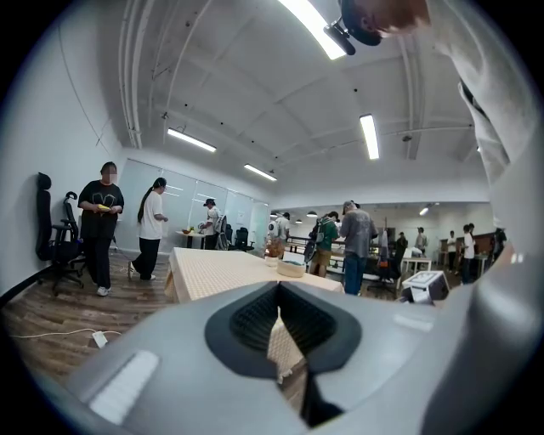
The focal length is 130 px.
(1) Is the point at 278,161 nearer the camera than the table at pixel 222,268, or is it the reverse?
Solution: the table at pixel 222,268
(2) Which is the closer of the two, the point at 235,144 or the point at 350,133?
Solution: the point at 350,133
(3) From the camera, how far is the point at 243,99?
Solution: 217 centimeters
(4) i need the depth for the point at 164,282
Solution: 151 centimeters
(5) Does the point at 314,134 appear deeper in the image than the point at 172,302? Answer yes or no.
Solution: yes
